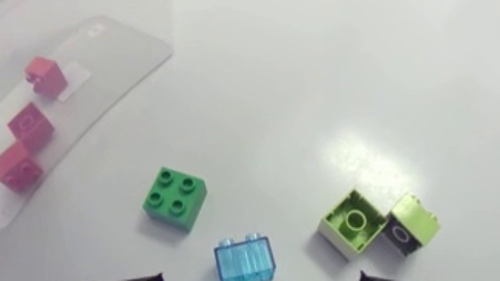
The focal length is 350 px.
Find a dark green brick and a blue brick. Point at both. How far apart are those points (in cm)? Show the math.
Dark green brick: pixel (177, 195), depth ≈ 21.9 cm
Blue brick: pixel (246, 260), depth ≈ 19.1 cm
Difference across the image ≈ 5.8 cm
Depth difference = 21.9 - 19.1 = 2.8 cm
Total distance = sqrt(difference across the image^2 + depth difference^2) = sqrt(5.8^2 + 2.8^2) = 6.4 cm
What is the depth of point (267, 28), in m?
0.312
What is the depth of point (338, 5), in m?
0.331
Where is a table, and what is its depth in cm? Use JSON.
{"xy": [476, 112], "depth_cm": 27.6}
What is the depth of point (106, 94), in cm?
25.4
